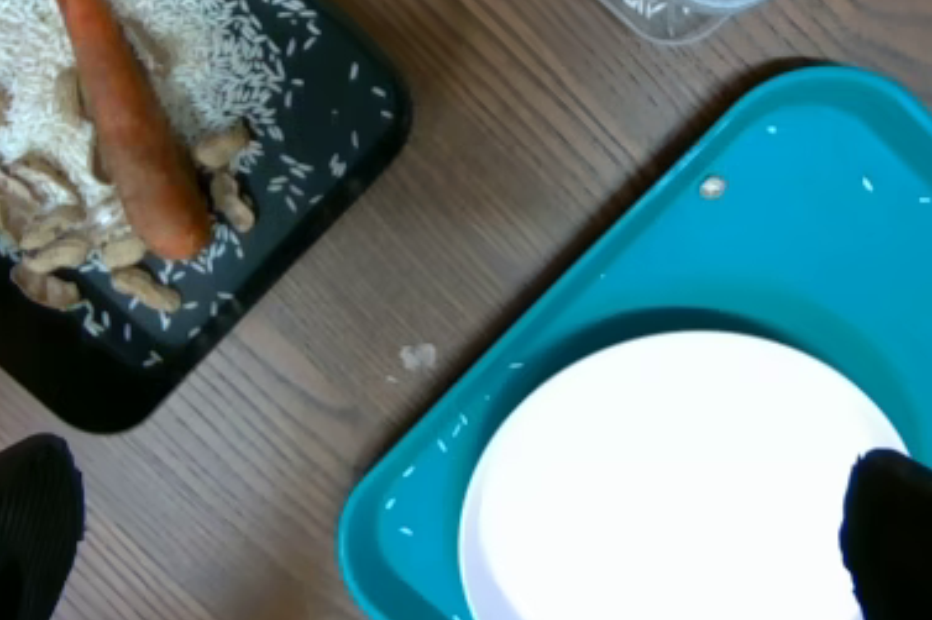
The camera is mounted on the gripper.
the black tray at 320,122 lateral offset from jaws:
57 mm to the left.
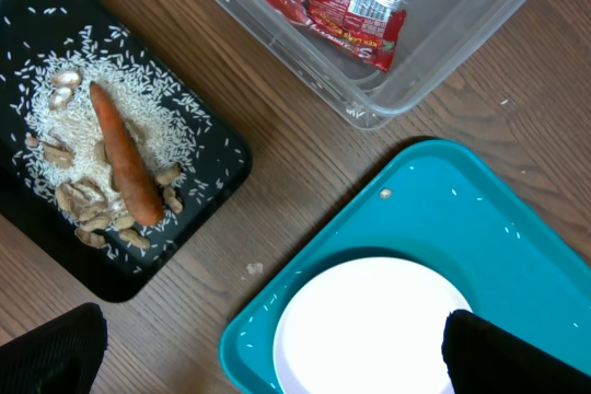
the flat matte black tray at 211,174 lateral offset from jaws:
58 mm to the left.
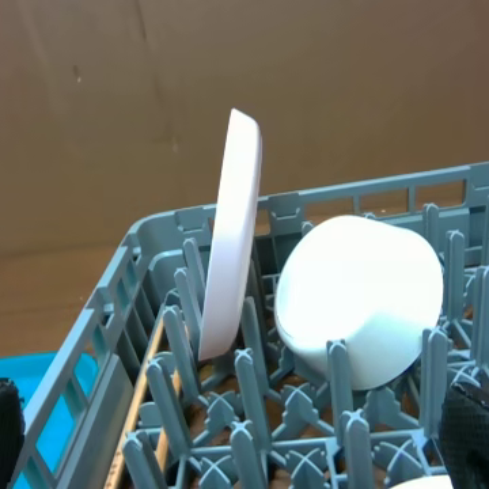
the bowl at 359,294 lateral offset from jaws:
76 mm to the right.
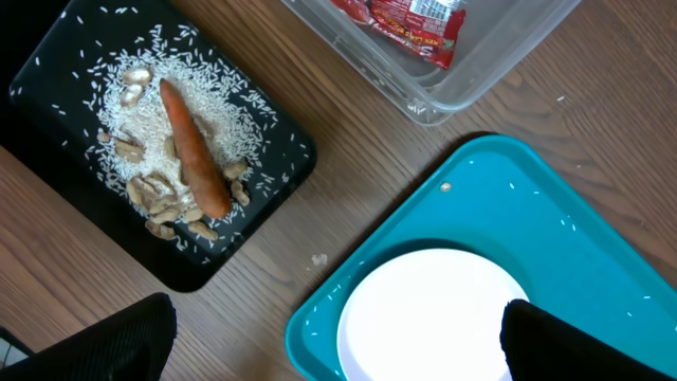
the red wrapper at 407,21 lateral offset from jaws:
54 mm to the right.
